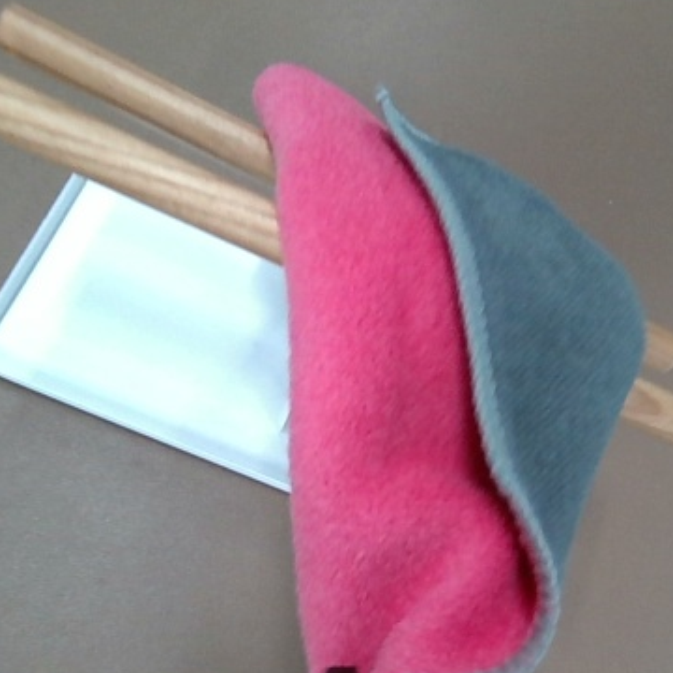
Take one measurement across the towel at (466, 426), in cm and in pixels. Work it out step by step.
True size ≈ 7.5 cm
Edges: (290, 442), (618, 414)
Apparent size = √((618 − 290)² + (442 − 414)²) = 329 px
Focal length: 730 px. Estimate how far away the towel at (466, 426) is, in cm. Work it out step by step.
Depth = focal length × true size ÷ apparent size = 730 × 7.5 ÷ 329 = 16.6 cm
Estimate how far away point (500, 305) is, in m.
0.160
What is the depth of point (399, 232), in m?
0.164
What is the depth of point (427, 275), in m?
0.163
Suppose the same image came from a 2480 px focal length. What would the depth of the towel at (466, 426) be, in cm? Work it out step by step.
Depth = focal length × true size ÷ apparent size = 2480 × 7.5 ÷ 329 = 56.5 cm
